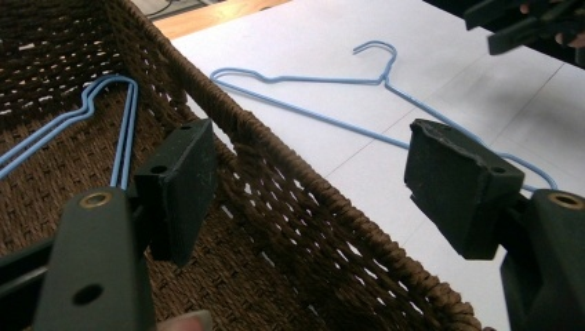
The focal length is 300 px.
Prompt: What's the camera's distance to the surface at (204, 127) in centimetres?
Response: From the viewpoint of this photo, the surface at (204, 127) is 10.3 cm away.

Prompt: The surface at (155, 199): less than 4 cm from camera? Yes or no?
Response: No

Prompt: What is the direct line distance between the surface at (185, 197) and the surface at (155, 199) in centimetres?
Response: A string stretched from the surface at (185, 197) to the surface at (155, 199) would measure 0.9 cm.

